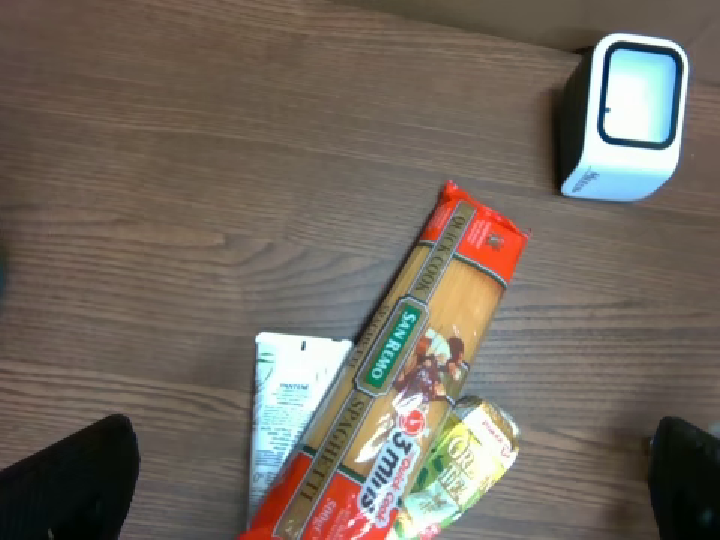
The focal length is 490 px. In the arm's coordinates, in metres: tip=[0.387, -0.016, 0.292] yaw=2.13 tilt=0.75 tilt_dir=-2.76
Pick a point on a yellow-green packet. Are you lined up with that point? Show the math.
Yellow-green packet: pixel (471, 455)
Going straight down, the gripper lands at: (326, 419)
Offset right in the image ≈ 0.102 m
Offset up in the image ≈ -0.023 m
Image right, in the arm's axes = (cos(yaw), sin(yaw)) = (cos(2.13), sin(2.13)) = (-0.531, 0.848)
Image up, in the arm's axes = (-sin(yaw), cos(yaw)) = (-0.848, -0.531)
Move = offset right × image right + offset up × image up = 0.102 × (-0.531, 0.848) + (-0.023) × (-0.848, -0.531) = (-0.035, 0.099) m
Target = tip + move = (0.387, -0.016) + (-0.035, 0.099) = (0.352, 0.083) m
Distance to move = √((-0.035)² + 0.099²) = 0.105 m
Lined up (within 0.02 m)? 0.105 ≥ 0.02, so no
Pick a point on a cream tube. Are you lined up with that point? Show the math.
Cream tube: pixel (299, 359)
Going straight down, the gripper lands at: (326, 419)
Offset right in the image ≈ -0.020 m
Offset up in the image ≈ 0.043 m
Image right, in the arm's axes = (cos(yaw), sin(yaw)) = (cos(2.13), sin(2.13)) = (-0.531, 0.848)
Image up, in the arm's axes = (-sin(yaw), cos(yaw)) = (-0.848, -0.531)
Move = offset right × image right + offset up × image up = -0.020 × (-0.531, 0.848) + 0.043 × (-0.848, -0.531) = (-0.026, -0.040) m
Target = tip + move = (0.387, -0.016) + (-0.026, -0.040) = (0.361, -0.056) m
Distance to move = √((-0.026)² + (-0.040)²) = 0.048 m
Lined up (within 0.02 m)? 0.048 ≥ 0.02, so no
